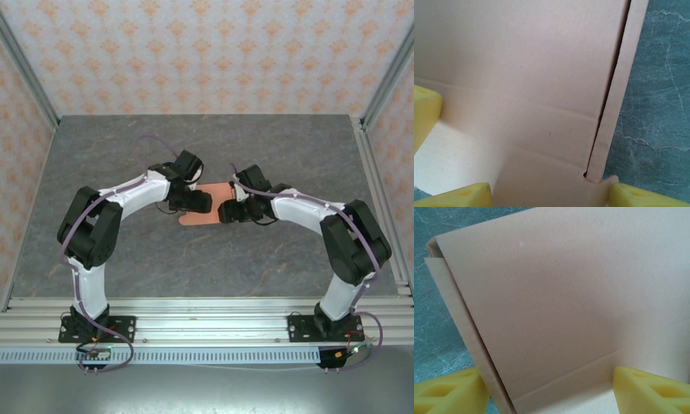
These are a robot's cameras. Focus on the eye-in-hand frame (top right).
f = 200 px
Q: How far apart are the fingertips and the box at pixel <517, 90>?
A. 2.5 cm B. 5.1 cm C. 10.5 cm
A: B
